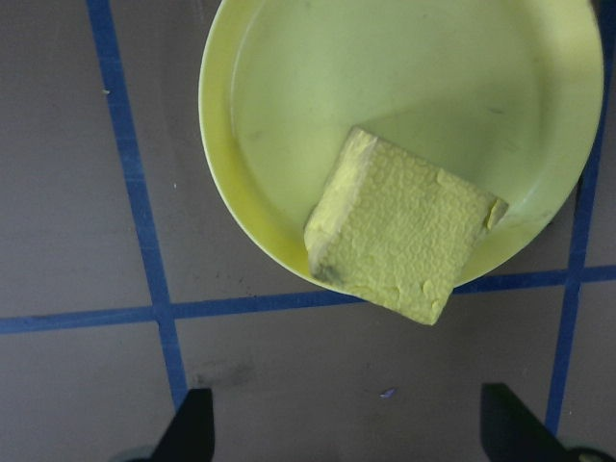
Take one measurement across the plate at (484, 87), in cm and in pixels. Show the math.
Real size ~ 18.2 cm
Edges: (203, 143), (591, 143)
Apparent size = 591 - 203 = 388 px
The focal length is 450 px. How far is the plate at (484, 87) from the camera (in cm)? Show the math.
Distance = focal length * real size / apparent size = 450 * 18.2 / 388 = 21.1 cm
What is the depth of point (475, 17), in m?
0.204
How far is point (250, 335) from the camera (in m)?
0.257
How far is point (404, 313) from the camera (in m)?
0.183
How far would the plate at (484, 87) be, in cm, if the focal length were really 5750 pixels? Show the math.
Distance = focal length * real size / apparent size = 5750 * 18.2 / 388 = 269.7 cm
